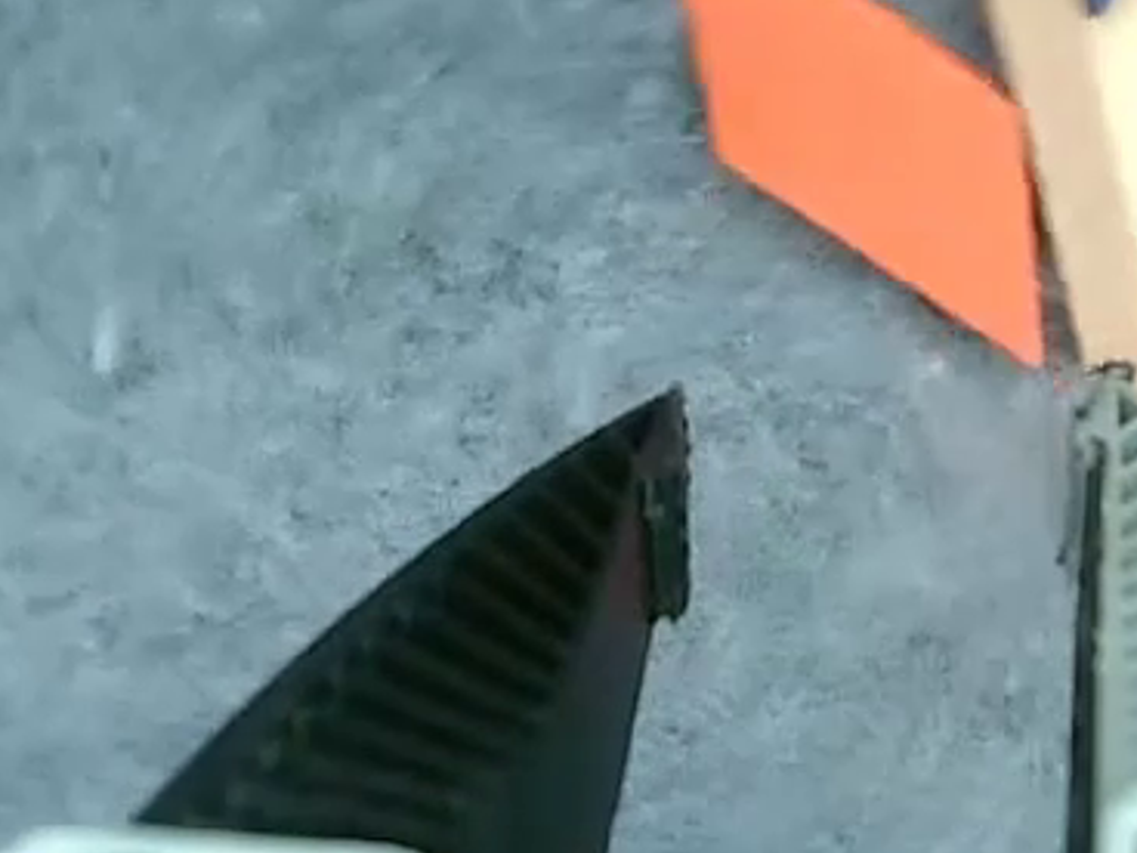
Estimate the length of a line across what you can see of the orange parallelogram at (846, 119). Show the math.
Actual size ≈ 2.6 cm
Opposite edges: (784, 205), (915, 25)
Apparent size = √((915 − 784)² + (205 − 25)²) = 223 px
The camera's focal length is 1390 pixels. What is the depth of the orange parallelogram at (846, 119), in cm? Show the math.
Depth = focal length × actual size ÷ apparent size = 1390 × 2.6 ÷ 223 = 16.2 cm
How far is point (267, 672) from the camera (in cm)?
20.5
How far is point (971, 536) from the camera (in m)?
0.193
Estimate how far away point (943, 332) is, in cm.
18.1
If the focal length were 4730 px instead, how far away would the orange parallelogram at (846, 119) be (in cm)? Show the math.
Depth = focal length × actual size ÷ apparent size = 4730 × 2.6 ÷ 223 = 55.1 cm
